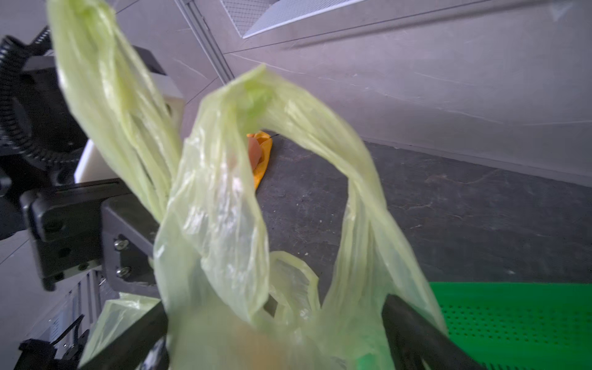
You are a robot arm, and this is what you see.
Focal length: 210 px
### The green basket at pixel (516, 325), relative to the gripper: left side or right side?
Right.

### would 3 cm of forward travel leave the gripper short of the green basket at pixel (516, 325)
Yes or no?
Yes.

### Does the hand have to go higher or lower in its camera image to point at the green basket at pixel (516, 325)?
Down.

